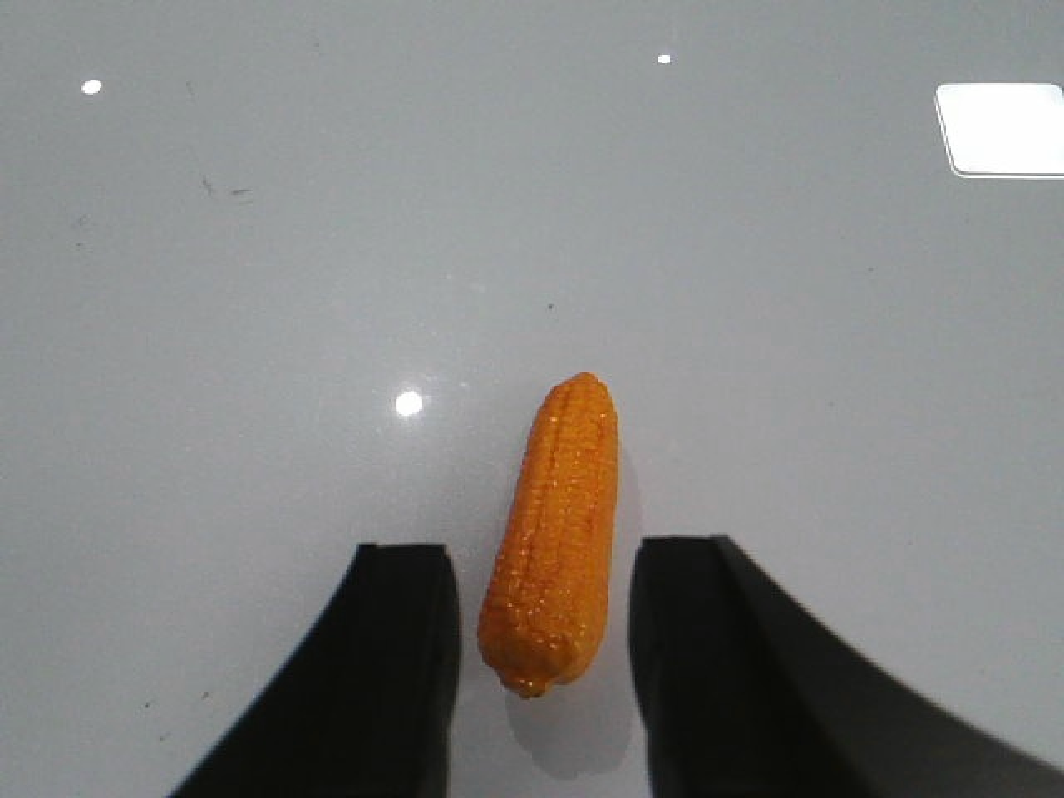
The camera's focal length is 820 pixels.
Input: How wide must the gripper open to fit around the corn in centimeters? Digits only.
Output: 3.9
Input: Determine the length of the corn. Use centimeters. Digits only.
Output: 12.9
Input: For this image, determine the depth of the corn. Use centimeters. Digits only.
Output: 28.2
